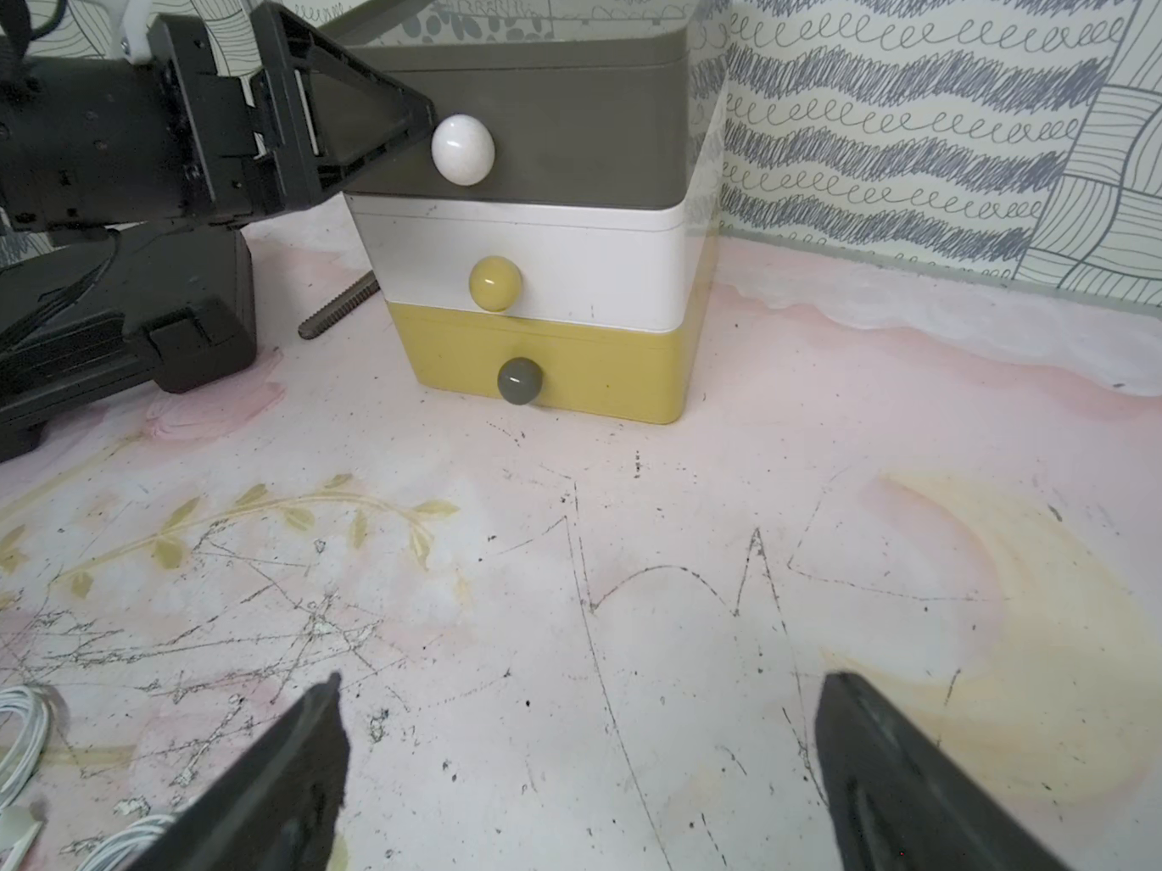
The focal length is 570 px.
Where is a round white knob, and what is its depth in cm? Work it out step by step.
Pixel: (464, 147)
Edges: (440, 173), (485, 127)
Apparent size = √((485 − 440)² + (173 − 127)²) = 64 px
True size ≈ 2.8 cm
Distance = focal length × true size ÷ apparent size = 570 × 2.8 ÷ 64 = 24.9 cm
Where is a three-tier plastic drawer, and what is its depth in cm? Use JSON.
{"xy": [592, 272], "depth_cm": 30.6}
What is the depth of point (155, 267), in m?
0.461
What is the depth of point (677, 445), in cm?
36.2
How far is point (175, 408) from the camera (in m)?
0.441
